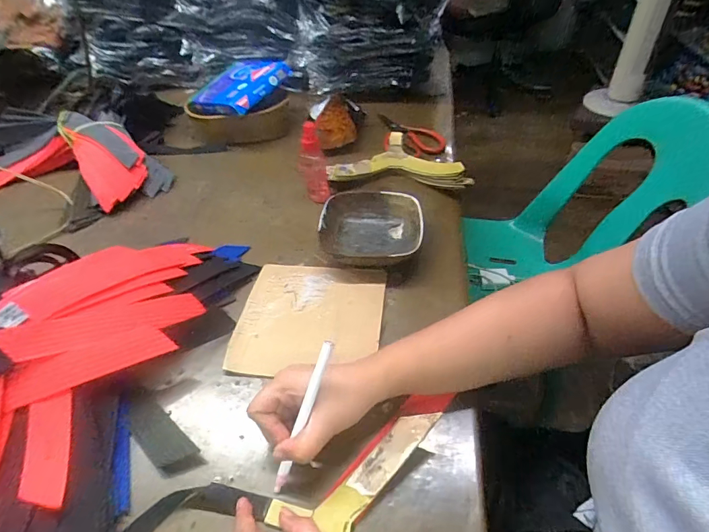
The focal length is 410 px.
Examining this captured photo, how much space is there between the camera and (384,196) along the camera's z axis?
57.4 cm

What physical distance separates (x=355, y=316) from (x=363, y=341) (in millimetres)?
36

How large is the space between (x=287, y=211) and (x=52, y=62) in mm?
800

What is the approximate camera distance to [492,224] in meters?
1.042

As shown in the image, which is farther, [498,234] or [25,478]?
[498,234]

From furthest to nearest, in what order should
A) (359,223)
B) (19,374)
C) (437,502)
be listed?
(359,223) > (19,374) > (437,502)

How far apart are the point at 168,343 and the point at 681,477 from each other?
1.304 ft

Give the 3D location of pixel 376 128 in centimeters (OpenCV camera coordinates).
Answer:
(4.3, -27.4, 82.4)

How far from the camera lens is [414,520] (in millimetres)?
322

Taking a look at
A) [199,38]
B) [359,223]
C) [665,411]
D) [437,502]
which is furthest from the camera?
[199,38]

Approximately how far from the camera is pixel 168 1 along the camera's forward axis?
2.846 feet

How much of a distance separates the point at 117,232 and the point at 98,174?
100 mm

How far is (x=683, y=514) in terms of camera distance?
18.3 cm

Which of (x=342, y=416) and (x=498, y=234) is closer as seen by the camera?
(x=342, y=416)

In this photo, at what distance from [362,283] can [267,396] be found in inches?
8.04

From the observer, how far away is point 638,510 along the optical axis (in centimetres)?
20.2

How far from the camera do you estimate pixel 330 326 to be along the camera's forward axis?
461mm

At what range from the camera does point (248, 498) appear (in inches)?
13.42

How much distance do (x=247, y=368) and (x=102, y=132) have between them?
0.504 metres

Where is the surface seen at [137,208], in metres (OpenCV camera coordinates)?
(-0.341, -0.090, 0.650)

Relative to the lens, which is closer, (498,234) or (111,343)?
(111,343)

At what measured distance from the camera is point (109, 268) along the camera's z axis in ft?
1.452

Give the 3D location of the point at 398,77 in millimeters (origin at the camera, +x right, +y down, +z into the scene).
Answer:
(93, -392, 862)
